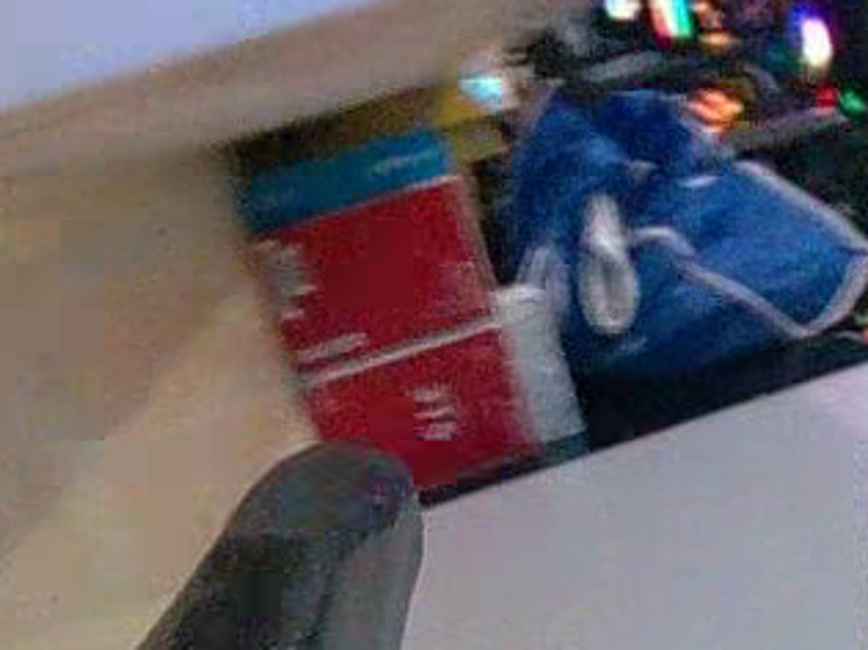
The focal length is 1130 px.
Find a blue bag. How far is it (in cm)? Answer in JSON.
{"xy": [684, 260], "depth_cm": 85.6}
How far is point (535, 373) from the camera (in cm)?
81.5
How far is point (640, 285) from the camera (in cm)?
84.7
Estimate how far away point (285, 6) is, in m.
0.181
